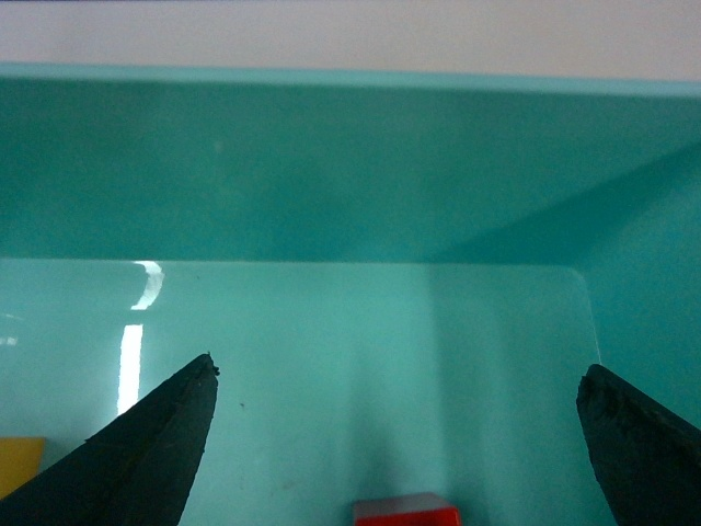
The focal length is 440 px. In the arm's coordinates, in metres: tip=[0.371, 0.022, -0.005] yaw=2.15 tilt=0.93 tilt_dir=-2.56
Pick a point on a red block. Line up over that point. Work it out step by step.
Red block: at (405, 511)
Going straight down, the gripper lands at: (380, 410)
Error right in the picture ≈ 0.006 m
Error up in the picture ≈ -0.033 m
Picture right, in the arm's axes = (cos(yaw), sin(yaw)) = (cos(2.15), sin(2.15)) = (-0.547, 0.837)
Picture up, in the arm's axes = (-sin(yaw), cos(yaw)) = (-0.837, -0.547)
Move = error right · picture right + error up · picture up = 0.006 · (-0.547, 0.837) + (-0.033) · (-0.837, -0.547) = (0.024, 0.023) m
New position = tip + move = (0.371, 0.022) + (0.024, 0.023) = (0.395, 0.045) m
Length of the move = √(0.024² + 0.023²) = 0.033 m
Lined up to begin with (within 0.02 m)? 0.033 ≥ 0.02, so no
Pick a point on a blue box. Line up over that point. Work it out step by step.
Blue box: at (330, 176)
Going straight down, the gripper lands at: (380, 410)
Error right in the picture ≈ -0.019 m
Error up in the picture ≈ 0.061 m
Picture right, in the arm's axes = (cos(yaw), sin(yaw)) = (cos(2.15), sin(2.15)) = (-0.547, 0.837)
Picture up, in the arm's axes = (-sin(yaw), cos(yaw)) = (-0.837, -0.547)
Move = error right · picture right + error up · picture up = -0.019 · (-0.547, 0.837) + 0.061 · (-0.837, -0.547) = (-0.041, -0.049) m
New position = tip + move = (0.371, 0.022) + (-0.041, -0.049) = (0.330, -0.027) m
Length of the move = √((-0.041)² + (-0.049)²) = 0.064 m
Lined up to begin with (within 0.02 m)? 0.064 ≥ 0.02, so no
